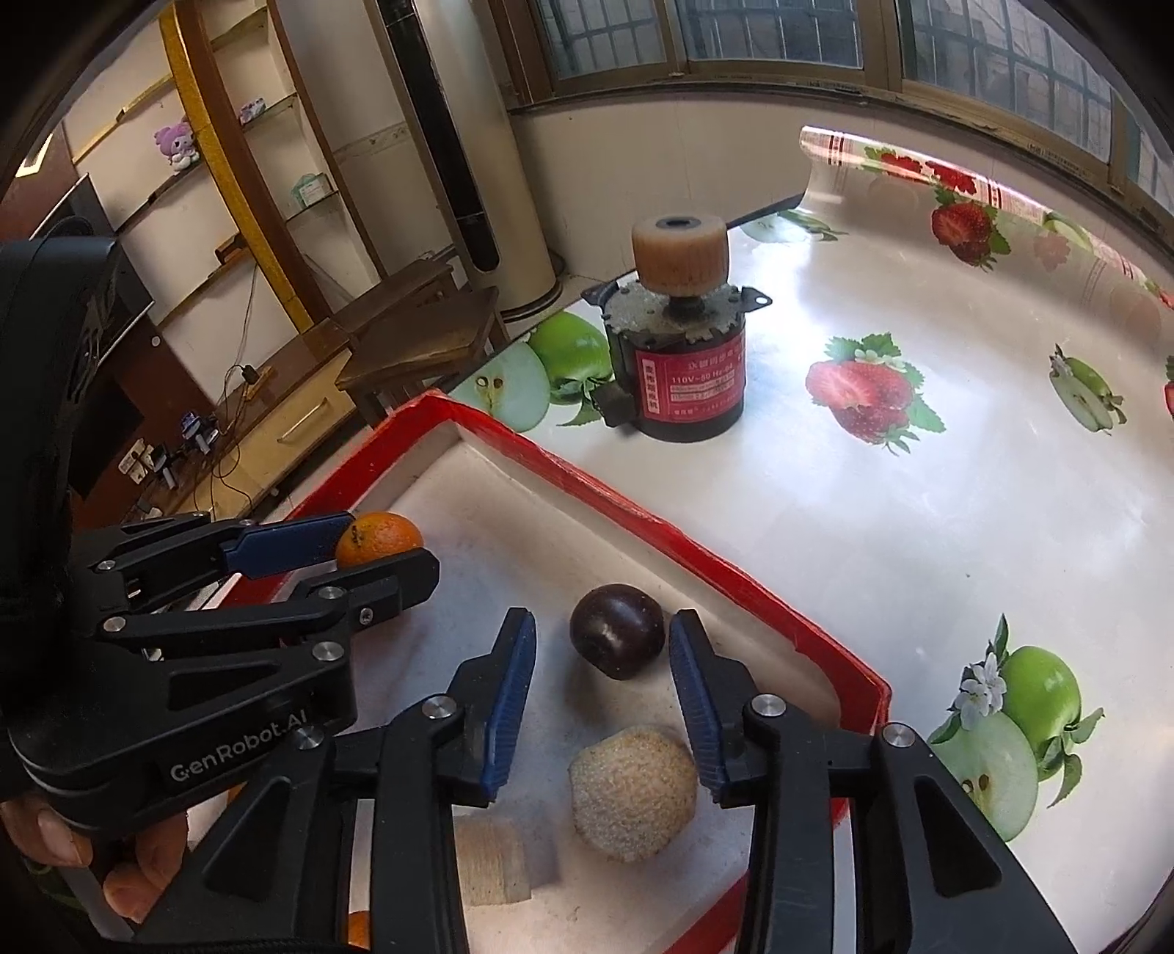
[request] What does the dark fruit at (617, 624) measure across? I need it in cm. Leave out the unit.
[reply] 2.6
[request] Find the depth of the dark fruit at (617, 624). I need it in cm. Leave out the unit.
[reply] 11.9
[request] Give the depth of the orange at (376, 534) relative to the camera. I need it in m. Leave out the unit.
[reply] 0.145
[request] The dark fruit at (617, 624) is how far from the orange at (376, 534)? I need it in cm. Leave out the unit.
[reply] 9.0
